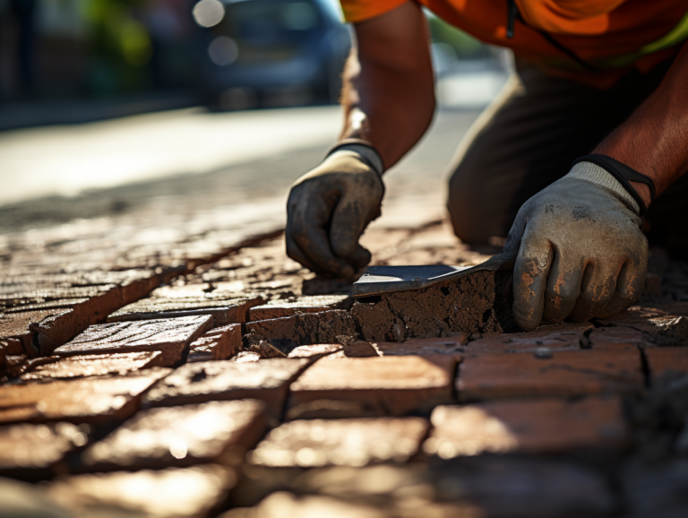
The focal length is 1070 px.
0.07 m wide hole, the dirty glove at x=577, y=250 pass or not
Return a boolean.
false
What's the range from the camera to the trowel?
1.026 m
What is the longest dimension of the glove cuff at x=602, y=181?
0.081 m
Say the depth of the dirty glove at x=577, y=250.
0.973 m
